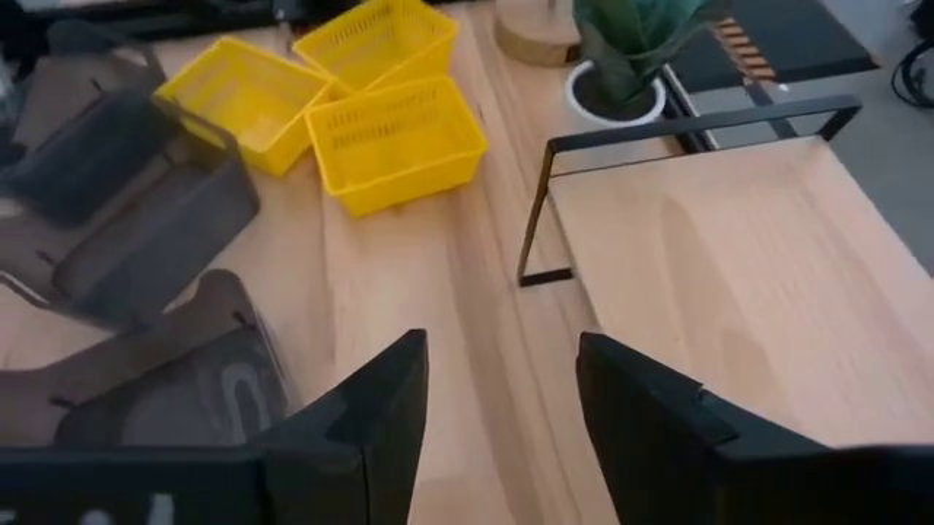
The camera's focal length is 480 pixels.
> If a printed copy of the photo were rotated by 180 degrees twice, where would the small green plant located at (637, 31) be, left or right? Answer in JSON.
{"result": "right"}
> Seen from the wrist camera, if a straight sideways move brings the gripper against the small green plant located at (637, 31), which side of the small green plant located at (637, 31), left or right, gets touched? Answer in JSON.
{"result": "left"}
